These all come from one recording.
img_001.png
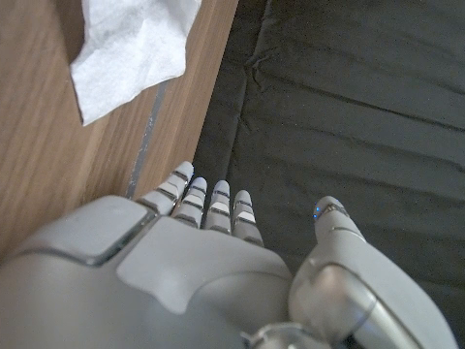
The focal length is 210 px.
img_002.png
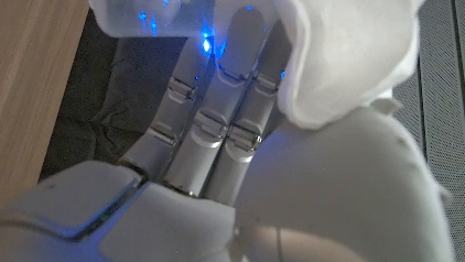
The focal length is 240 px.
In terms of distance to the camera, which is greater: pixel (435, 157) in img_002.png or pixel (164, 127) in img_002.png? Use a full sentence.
As for pixel (435, 157) in img_002.png and pixel (164, 127) in img_002.png, the farther away is pixel (435, 157) in img_002.png.
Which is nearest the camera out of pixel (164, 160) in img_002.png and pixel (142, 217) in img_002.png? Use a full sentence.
Checking pixel (164, 160) in img_002.png against pixel (142, 217) in img_002.png, the one with less depth is pixel (142, 217) in img_002.png.
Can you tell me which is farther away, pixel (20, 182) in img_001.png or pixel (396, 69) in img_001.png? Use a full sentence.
Of pixel (20, 182) in img_001.png and pixel (396, 69) in img_001.png, the camera is farther from pixel (396, 69) in img_001.png.
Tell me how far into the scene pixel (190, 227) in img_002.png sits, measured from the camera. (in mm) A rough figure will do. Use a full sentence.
In camera coordinates, pixel (190, 227) in img_002.png has a depth of 67 millimeters.
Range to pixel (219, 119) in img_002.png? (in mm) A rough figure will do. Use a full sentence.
Along the camera's viewing axis, pixel (219, 119) in img_002.png is 109 millimeters out.
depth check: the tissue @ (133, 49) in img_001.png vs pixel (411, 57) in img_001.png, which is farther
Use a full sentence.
Out of the tissue @ (133, 49) in img_001.png and pixel (411, 57) in img_001.png, the one further from the camera is pixel (411, 57) in img_001.png.
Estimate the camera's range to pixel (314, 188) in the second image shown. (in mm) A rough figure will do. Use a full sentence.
The estimated depth of pixel (314, 188) in the second image shown from the camera is 61 millimeters.
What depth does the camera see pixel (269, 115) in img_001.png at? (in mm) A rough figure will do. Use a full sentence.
From where the picture was taken, pixel (269, 115) in img_001.png is about 529 millimeters away.
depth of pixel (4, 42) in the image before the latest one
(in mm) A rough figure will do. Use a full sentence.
Pixel (4, 42) in the image before the latest one sits 95 millimeters from the camera.
